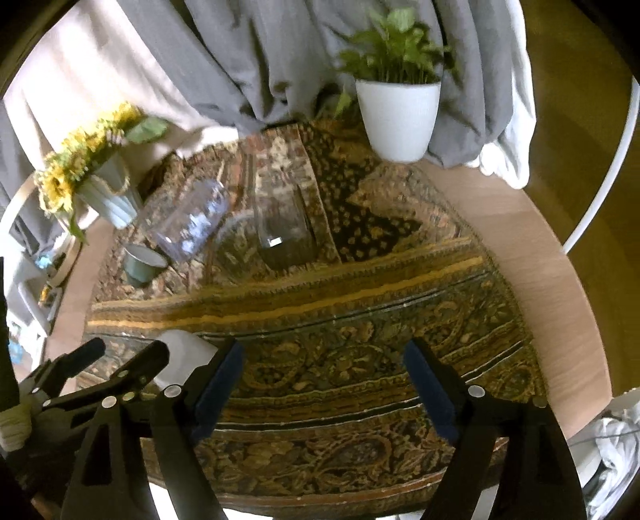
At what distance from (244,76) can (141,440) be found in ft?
1.956

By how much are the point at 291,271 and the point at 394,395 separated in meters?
0.176

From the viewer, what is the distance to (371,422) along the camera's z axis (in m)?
0.186

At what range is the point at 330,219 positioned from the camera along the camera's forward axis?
0.323m

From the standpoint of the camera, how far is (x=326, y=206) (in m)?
0.338

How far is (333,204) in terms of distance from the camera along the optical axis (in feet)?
1.109

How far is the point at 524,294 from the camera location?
223mm

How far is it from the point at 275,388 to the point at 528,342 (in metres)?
0.271

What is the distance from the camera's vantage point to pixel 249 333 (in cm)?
24.9

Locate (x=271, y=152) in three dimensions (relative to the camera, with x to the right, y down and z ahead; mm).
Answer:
(-105, -253, 457)

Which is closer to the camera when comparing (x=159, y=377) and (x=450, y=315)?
(x=159, y=377)

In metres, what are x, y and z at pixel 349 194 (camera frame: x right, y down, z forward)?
(0.039, -0.117, 0.346)

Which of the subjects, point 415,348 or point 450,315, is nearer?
point 415,348

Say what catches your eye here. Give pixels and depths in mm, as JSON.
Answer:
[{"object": "cup", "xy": [184, 355], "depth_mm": 185}]

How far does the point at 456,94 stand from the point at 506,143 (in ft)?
0.459

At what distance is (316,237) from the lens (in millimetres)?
308

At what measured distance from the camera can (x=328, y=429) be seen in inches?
7.39

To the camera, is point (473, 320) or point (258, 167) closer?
point (473, 320)
